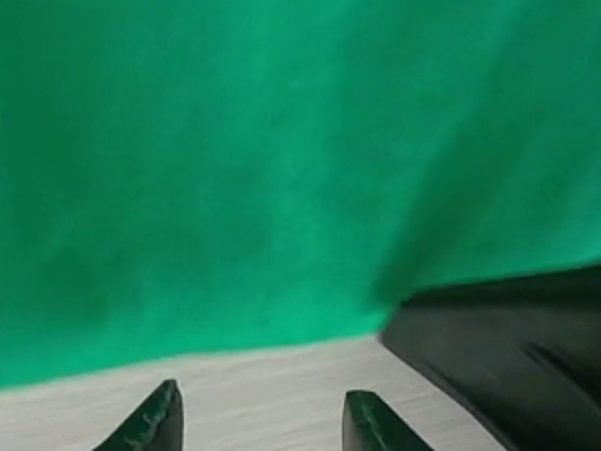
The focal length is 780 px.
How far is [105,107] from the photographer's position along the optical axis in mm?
154

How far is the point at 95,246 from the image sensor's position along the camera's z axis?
16.9 cm

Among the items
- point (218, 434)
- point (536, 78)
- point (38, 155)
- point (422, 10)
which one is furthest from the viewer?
point (218, 434)

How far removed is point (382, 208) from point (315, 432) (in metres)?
0.112

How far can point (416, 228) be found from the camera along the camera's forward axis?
206mm

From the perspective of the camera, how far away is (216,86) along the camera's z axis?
0.163 meters

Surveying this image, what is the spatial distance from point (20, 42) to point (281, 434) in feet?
0.554

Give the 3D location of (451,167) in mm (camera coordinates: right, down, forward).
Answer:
(39, -15, 203)

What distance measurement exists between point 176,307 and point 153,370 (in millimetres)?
38

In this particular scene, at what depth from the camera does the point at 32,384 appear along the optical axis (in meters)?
0.185

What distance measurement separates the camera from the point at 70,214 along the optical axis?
0.163m

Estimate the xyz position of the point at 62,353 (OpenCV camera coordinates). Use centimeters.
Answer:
(-5.7, 3.0, 18.1)

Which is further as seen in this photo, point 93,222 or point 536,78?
point 536,78

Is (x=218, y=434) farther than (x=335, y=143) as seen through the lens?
Yes

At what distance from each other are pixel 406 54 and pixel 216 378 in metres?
0.110

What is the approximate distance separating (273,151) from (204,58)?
0.028 meters

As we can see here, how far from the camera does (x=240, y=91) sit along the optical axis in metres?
0.166

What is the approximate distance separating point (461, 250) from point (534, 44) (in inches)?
2.21

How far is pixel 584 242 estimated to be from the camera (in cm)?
24.4

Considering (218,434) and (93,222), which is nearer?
(93,222)

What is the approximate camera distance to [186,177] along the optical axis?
17.0cm

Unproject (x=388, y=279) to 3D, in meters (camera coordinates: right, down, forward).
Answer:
(0.024, 0.015, 0.209)

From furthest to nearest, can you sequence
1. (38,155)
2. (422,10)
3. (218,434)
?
(218,434), (422,10), (38,155)
